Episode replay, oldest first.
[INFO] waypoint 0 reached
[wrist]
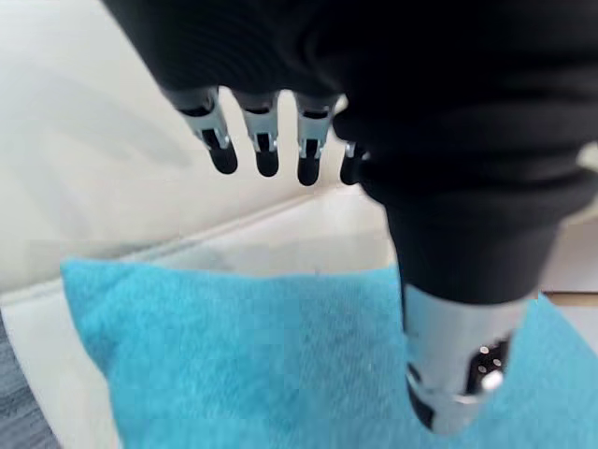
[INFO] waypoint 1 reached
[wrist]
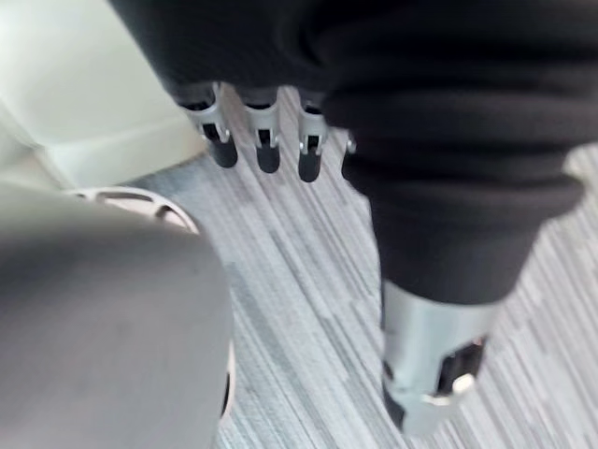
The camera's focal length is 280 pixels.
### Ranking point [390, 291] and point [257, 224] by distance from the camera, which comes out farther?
point [257, 224]

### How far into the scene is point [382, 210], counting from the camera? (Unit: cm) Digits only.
5.1

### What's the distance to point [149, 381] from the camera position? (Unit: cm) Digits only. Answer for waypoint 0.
14.8

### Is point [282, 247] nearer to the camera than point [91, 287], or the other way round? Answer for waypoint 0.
point [91, 287]

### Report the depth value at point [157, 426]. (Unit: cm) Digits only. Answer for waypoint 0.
14.2

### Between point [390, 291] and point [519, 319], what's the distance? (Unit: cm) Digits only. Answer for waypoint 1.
96.4

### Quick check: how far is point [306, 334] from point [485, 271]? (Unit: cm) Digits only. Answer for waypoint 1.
55.8

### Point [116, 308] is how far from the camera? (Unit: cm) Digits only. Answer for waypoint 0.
15.3

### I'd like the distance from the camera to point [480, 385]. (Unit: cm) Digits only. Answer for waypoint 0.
7.0

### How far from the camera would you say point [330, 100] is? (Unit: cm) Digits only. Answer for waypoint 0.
11.6

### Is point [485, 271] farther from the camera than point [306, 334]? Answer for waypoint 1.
no

